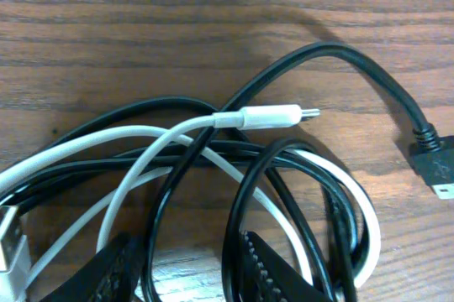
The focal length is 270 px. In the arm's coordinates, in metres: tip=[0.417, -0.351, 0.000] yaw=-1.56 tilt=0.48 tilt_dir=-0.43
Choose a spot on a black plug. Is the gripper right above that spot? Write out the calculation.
Black plug: at (432, 150)
Going straight down, the gripper lands at: (181, 242)
Gap right in the image ≈ 0.101 m
Gap up in the image ≈ 0.035 m
Image right, in the arm's axes = (cos(yaw), sin(yaw)) = (cos(-1.56), sin(-1.56)) = (0.011, -1.000)
Image up, in the arm's axes = (-sin(yaw), cos(yaw)) = (1.000, 0.011)
Move = gap right × image right + gap up × image up = 0.101 × (0.011, -1.000) + 0.035 × (1.000, 0.011) = (0.036, -0.101) m
Target = tip + move = (0.417, -0.351) + (0.036, -0.101) = (0.453, -0.452) m
Length of the move = √(0.036² + (-0.101)²) = 0.107 m
Lined up (within 0.02 m)? 0.107 ≥ 0.02, so no
